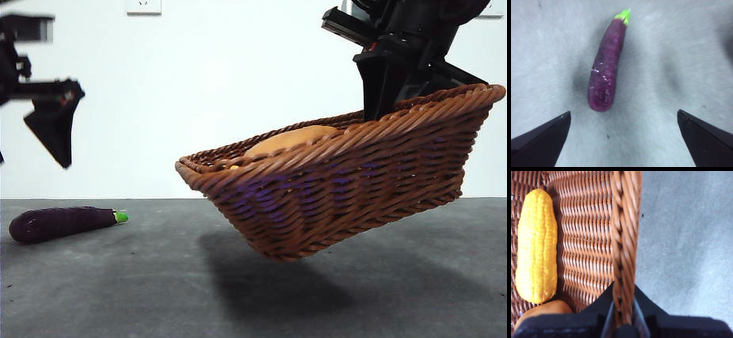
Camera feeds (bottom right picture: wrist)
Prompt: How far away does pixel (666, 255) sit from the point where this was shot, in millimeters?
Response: Roughly 235 mm from the viewpoint.

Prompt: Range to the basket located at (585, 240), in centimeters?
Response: Somewhere near 18.6 cm.

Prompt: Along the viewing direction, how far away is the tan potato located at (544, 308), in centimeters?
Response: The tan potato located at (544, 308) sits about 19.8 cm away.

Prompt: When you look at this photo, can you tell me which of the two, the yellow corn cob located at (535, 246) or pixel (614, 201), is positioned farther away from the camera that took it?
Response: Farther: the yellow corn cob located at (535, 246)

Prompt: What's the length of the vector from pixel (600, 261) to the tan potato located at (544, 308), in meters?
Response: That's roughly 0.098 m.

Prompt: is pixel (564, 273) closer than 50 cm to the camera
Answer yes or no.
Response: yes

